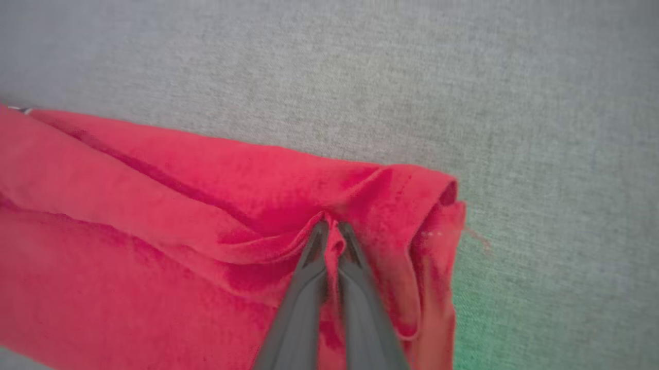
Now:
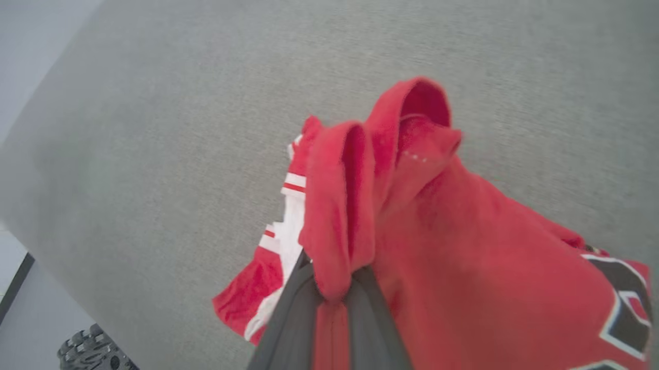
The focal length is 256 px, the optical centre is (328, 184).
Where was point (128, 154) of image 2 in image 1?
out of view
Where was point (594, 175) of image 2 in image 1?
[428, 92]
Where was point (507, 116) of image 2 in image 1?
[319, 32]
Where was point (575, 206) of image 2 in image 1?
[402, 138]
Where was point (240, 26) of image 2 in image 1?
out of view
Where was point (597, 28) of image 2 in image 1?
out of view
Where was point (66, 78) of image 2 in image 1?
out of view
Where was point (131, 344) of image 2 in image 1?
out of view
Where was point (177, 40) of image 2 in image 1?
out of view
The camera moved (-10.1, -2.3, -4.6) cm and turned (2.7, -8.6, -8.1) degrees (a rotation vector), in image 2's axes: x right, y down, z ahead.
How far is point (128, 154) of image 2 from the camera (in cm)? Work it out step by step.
Same point in image 1: out of view, so can't triangulate
Estimated depth ≈ 26.9 cm
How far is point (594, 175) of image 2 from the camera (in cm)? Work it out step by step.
Same point in image 1: (428, 92)
Lens distortion: too large to triangulate
Estimated depth ≈ 15.6 cm
